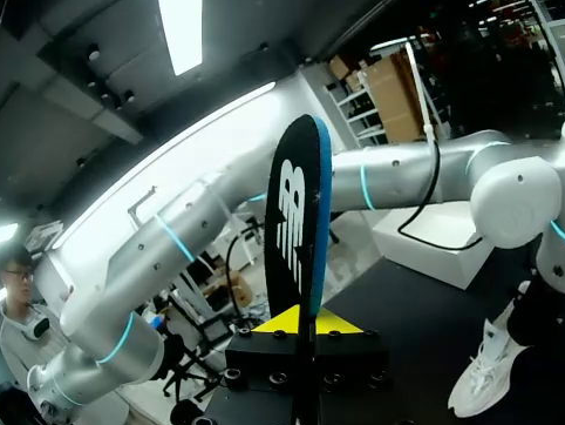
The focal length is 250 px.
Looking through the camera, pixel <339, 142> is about 503.8 cm away.
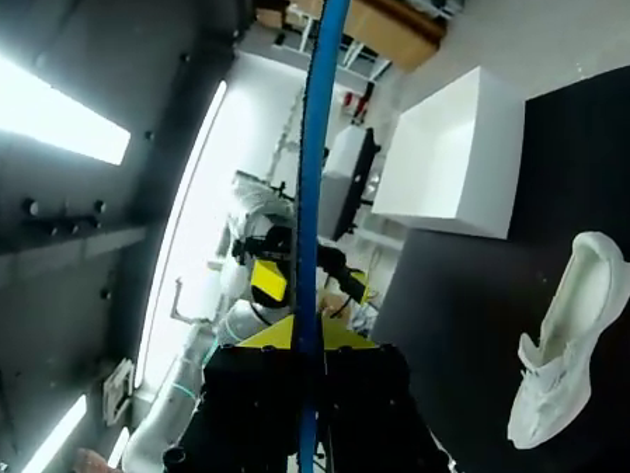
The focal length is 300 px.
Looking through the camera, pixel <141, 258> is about 455.6 cm away.
